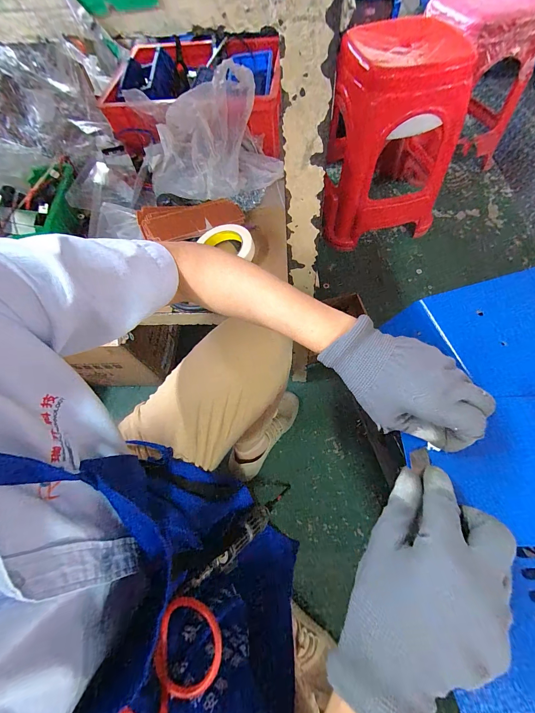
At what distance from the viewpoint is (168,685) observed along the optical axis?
1.209ft

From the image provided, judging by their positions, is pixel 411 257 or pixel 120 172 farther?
pixel 411 257

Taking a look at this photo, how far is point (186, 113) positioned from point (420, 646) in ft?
2.599

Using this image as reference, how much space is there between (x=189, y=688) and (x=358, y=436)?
1.705ft

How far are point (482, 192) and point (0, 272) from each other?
143.1cm

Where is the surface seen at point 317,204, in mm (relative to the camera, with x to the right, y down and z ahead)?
(53, -162, 297)

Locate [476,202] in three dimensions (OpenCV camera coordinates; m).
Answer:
(0.785, -0.581, 1.028)

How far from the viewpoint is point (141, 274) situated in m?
0.273

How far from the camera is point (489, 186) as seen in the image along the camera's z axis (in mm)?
1054

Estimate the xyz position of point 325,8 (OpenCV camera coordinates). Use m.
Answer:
(0.037, -0.221, 0.166)

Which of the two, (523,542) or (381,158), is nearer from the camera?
(523,542)

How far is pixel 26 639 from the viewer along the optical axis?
0.183m

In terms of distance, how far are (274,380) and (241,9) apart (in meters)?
0.367

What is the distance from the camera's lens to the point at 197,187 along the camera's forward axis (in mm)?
569

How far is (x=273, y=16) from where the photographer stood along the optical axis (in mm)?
172

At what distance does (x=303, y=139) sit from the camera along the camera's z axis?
0.783ft

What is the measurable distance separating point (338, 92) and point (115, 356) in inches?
34.60

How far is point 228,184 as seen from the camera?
0.575 metres

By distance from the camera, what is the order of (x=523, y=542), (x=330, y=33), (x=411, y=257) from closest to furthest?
(x=330, y=33) → (x=523, y=542) → (x=411, y=257)

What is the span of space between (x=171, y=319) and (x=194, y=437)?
22.4 centimetres

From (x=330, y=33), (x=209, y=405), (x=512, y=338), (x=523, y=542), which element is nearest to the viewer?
(x=330, y=33)

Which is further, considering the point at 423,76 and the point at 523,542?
the point at 423,76

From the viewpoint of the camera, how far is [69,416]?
0.268 m
